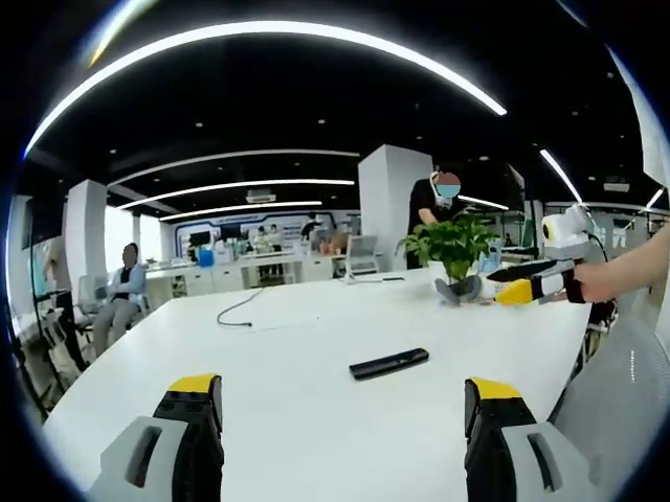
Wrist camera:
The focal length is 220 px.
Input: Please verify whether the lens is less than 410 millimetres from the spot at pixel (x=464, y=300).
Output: No
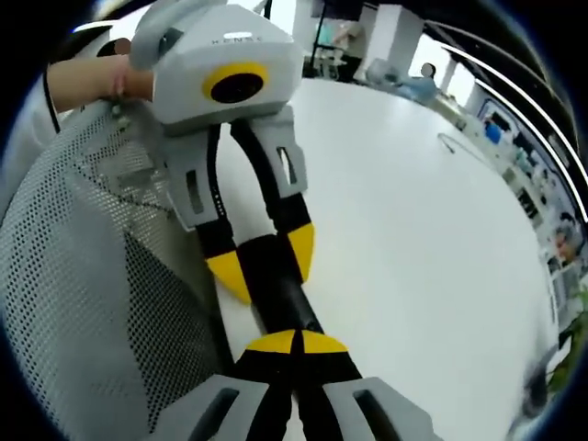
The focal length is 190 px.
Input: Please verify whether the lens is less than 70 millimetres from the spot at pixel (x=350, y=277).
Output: No
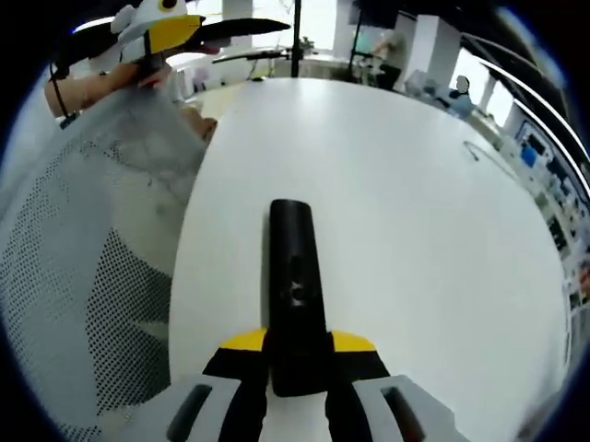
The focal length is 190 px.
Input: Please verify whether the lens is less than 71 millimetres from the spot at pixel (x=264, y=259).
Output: No
